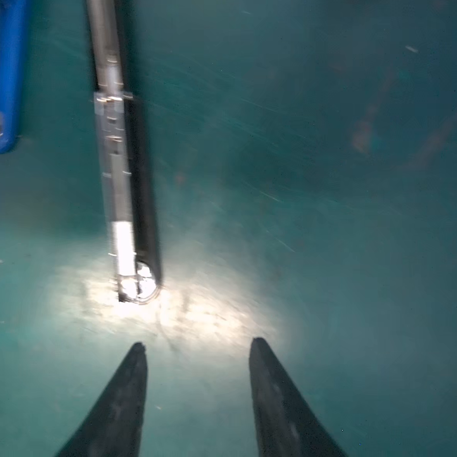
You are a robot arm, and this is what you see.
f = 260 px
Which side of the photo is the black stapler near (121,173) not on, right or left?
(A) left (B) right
(B)
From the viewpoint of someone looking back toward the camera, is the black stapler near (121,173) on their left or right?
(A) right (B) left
(A)
